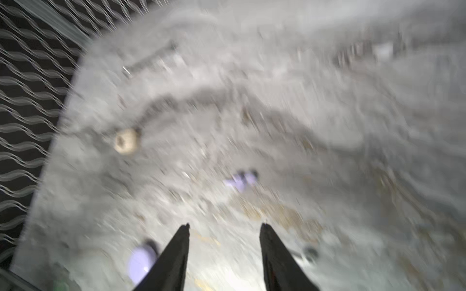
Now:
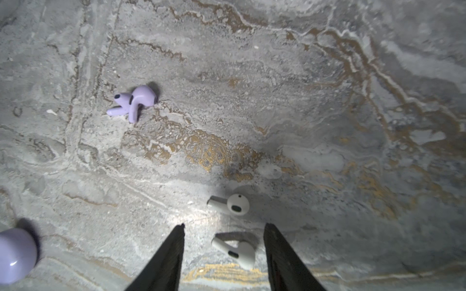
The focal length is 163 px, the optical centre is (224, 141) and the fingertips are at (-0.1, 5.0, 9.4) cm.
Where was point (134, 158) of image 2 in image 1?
[236, 213]
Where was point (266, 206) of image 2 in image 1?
[328, 263]
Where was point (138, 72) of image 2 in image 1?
[245, 162]
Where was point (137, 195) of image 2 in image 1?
[235, 238]
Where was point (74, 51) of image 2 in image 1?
[206, 143]
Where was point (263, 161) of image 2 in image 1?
[325, 231]
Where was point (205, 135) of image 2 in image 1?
[286, 208]
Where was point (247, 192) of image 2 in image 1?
[314, 251]
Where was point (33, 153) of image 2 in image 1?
[168, 197]
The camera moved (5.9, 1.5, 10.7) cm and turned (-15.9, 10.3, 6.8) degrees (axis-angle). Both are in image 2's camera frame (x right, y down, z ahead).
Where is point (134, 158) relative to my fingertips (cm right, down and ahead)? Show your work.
Same point in image 1: (236, 213)
Lens distortion: small
Without the rotation = (236, 213) rotated by (15.9, -10.3, -6.8) degrees = (212, 164)
Disparity in x = 212 - 134 = 78 px
Pixels from centre = 212 - 224 = -12 px
Depth = (focal length × move right - pixels from centre × move ahead) / disparity = (163 × 5.9 - (-12) × 10.7) / 78 = (961.7 - (-128.4)) / 78 = 1090.1 / 78 = 14.0 cm
Right of the camera = (x - centre x) × depth / focal length = (134 - 224) × 14.0 / 163 = -7.7 cm
Down from the camera = (y - centre y) × depth / focal length = (158 - 141) × 14.0 / 163 = 1.5 cm
From the fingertips = (right, down, depth) - fingertips = (-7.7, 1.5, 14.0) - (-0.1, 5.0, 9.4) = (-7.6, -3.5, 4.6) cm
Between the fingers? no
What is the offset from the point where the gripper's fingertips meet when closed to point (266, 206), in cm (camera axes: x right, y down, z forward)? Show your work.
Same point in image 1: (328, 263)
Lens distortion: small
Without the rotation = (328, 263) rotated by (15.9, -10.3, -6.8) degrees = (289, 188)
Disparity in x = 289 - 266 = 23 px
Pixels from centre = 289 - 224 = 65 px
Depth = (focal length × move right - pixels from centre × move ahead) / disparity = (163 × 5.9 - 65 × 10.7) / 23 = (961.7 - 695.5) / 23 = 266.2 / 23 = 11.6 cm
Right of the camera ≈ 3.0 cm
Down from the camera ≈ 4.4 cm
From the fingertips = (right, down, depth) - fingertips = (3.0, 4.4, 11.6) - (-0.1, 5.0, 9.4) = (3.1, -0.6, 2.2) cm
Between the fingers? no
